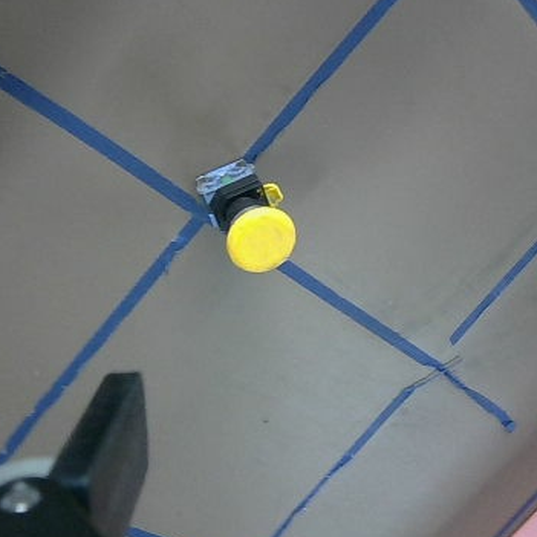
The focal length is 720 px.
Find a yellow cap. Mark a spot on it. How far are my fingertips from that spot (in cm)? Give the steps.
Where the fingertips would meet: pixel (357, 383), depth ≈ 15.9 cm
Yellow cap: pixel (260, 236), depth ≈ 37.8 cm
Forward = object depth - fingertip depth = 37.8 - 15.9 = 21.9 cm
Right of the fingertips ≈ -3.5 cm
Down from the fingertips ≈ -2.5 cm
Straight-line distance = √(forward² + right² + down²) = √(21.9² + (-3.5)² + (-2.5)²) = 22.3 cm
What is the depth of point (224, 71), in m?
0.41
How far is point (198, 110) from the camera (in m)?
0.42
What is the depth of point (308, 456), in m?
0.57
